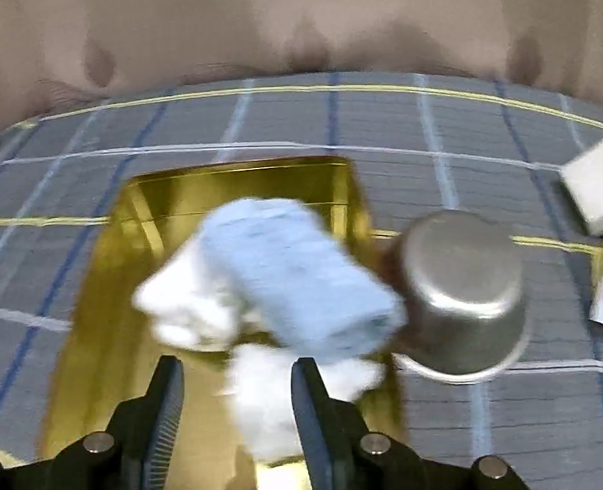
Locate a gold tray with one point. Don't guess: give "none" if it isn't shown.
(106, 332)
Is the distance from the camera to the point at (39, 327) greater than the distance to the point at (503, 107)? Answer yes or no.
No
